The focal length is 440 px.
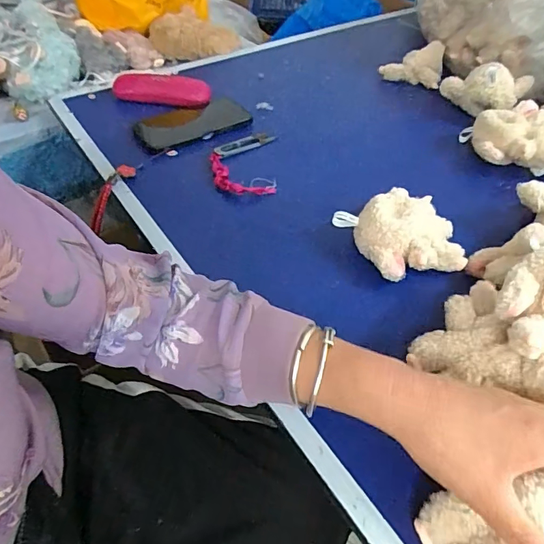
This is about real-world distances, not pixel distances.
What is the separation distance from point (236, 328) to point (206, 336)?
0.025 m

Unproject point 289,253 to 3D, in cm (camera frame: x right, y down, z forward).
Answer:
(2.0, -2.2, 49.9)

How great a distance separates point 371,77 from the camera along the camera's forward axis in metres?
0.774

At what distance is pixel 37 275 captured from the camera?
27.0 cm

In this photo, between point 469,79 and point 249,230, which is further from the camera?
point 469,79

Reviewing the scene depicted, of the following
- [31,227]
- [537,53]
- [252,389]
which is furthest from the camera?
[537,53]

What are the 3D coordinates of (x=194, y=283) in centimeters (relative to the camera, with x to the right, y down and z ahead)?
(-6.6, 1.0, 36.9)

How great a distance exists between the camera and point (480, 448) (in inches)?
10.35

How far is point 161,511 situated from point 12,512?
141mm

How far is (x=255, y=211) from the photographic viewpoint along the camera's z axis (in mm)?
545

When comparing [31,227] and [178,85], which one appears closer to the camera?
[31,227]

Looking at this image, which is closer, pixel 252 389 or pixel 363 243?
pixel 252 389

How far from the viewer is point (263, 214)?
541 mm

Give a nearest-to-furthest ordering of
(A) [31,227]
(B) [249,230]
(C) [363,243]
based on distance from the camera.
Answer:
(A) [31,227] → (C) [363,243] → (B) [249,230]

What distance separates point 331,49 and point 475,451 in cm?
77.7

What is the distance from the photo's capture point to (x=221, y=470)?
0.410 m

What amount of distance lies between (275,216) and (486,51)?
18.62 inches

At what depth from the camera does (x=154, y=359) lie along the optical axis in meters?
0.352

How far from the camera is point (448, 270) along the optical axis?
462mm

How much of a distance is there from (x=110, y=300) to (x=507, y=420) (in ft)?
0.905

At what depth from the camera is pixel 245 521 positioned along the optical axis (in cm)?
38.9

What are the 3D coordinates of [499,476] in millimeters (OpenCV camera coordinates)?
(134, 121, 258)

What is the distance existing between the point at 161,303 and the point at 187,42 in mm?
622
